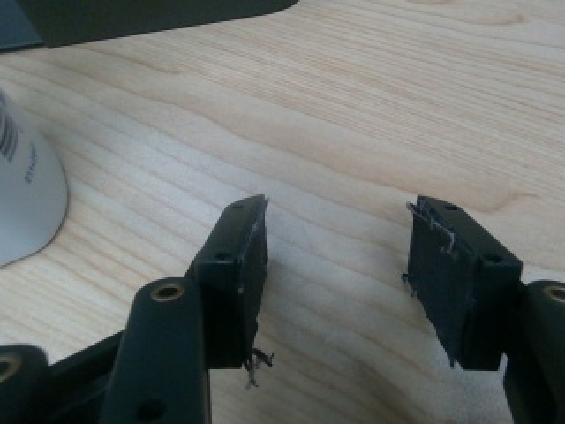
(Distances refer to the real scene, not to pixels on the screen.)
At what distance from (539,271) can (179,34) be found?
0.539ft

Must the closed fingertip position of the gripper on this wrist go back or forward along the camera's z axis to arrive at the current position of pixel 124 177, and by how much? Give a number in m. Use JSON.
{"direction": "forward", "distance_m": 0.018}

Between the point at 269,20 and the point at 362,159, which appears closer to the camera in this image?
the point at 362,159

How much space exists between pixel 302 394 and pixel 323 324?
0.018 metres

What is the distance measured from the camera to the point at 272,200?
0.123 meters

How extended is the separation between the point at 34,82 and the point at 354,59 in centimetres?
12.8

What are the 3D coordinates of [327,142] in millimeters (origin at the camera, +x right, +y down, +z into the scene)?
(16, -24, 134)

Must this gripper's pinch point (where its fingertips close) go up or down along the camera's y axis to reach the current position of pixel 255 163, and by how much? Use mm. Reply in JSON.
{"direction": "up", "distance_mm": 23}

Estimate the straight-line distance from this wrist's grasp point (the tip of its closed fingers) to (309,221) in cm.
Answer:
0.9

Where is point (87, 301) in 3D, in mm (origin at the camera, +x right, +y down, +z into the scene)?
(-54, 25, 109)

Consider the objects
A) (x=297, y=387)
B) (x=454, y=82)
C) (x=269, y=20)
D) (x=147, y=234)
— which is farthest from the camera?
(x=269, y=20)

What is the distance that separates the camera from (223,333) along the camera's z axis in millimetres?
70

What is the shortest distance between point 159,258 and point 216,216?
21mm

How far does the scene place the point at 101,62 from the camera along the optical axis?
0.161 metres

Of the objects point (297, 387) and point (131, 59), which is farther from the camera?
point (131, 59)

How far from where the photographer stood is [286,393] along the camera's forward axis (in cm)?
9.4

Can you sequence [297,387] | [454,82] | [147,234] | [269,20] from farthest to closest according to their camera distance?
1. [269,20]
2. [454,82]
3. [147,234]
4. [297,387]

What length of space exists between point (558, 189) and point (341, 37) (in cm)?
10.3

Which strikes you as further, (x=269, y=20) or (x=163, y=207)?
(x=269, y=20)

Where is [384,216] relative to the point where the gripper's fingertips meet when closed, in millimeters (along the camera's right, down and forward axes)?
(17, -5, 6)

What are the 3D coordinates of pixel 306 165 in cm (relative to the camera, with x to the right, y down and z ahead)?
(0.8, -1.6, 12.9)

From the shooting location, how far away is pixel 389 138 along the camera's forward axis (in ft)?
0.438

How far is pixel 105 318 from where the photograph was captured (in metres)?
0.106

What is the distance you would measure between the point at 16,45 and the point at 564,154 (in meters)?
0.218

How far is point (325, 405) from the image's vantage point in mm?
92

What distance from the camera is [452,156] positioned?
0.421 ft

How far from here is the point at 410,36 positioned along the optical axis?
0.531 feet
